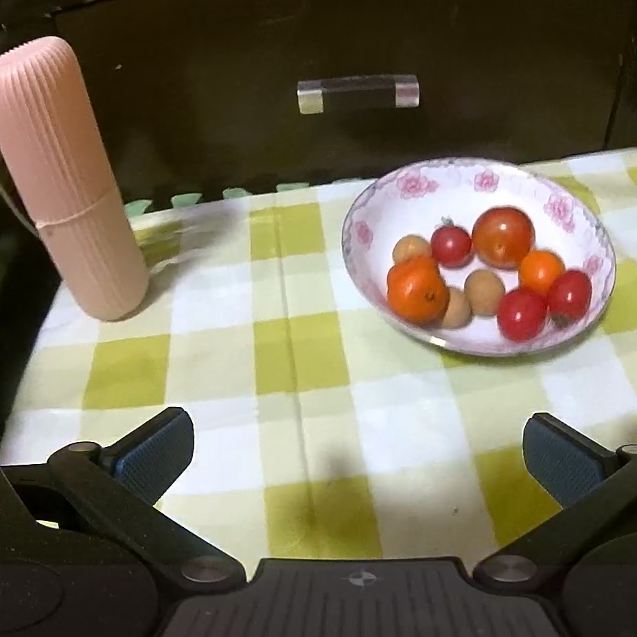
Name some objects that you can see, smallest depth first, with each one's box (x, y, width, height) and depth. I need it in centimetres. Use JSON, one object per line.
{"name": "red tomato", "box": [545, 269, 47, 54], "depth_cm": 28.4}
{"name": "red tomato", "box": [497, 288, 50, 54], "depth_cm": 28.8}
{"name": "brown longan", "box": [441, 286, 31, 43], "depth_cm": 30.2}
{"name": "brown longan", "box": [464, 268, 41, 49], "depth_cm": 30.9}
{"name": "red tomato", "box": [472, 207, 62, 62], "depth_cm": 32.6}
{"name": "brown longan", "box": [392, 235, 39, 29], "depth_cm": 33.4}
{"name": "red tomato", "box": [430, 220, 42, 48], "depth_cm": 34.0}
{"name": "white floral bowl", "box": [342, 158, 274, 199], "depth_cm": 38.6}

